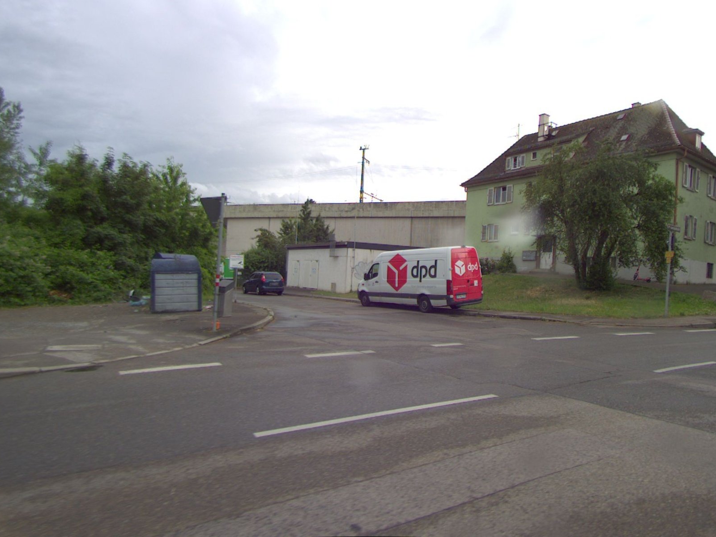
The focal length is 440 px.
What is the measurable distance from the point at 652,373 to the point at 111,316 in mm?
12677

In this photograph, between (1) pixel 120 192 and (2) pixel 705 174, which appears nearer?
(1) pixel 120 192

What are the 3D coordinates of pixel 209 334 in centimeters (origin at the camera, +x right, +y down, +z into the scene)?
(-327, 139, 985)

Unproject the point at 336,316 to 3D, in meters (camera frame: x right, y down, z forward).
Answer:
(-0.68, 1.49, 14.34)

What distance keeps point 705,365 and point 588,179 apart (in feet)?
49.7

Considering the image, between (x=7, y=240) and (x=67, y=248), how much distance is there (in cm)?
193

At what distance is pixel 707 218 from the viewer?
28436 mm

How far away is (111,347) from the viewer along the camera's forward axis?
8.04m

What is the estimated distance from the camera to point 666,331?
11982 millimetres

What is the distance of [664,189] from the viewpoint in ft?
68.4

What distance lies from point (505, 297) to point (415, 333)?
1255cm

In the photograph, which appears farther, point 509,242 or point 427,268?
point 509,242

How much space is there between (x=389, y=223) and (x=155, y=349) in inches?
1842

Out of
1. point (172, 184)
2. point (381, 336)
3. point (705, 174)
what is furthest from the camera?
point (705, 174)

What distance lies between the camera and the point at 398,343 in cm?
933

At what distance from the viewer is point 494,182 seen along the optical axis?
117 feet

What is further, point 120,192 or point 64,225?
point 120,192

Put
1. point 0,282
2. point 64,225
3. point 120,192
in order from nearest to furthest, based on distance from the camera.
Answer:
1. point 0,282
2. point 64,225
3. point 120,192

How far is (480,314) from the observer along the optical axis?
15.9m

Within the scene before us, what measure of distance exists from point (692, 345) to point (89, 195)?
2213 centimetres

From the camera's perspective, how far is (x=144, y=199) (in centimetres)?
2116

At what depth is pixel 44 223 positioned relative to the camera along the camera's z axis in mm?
19379

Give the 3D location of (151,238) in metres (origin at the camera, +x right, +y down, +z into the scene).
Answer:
(-10.68, -1.47, 23.14)
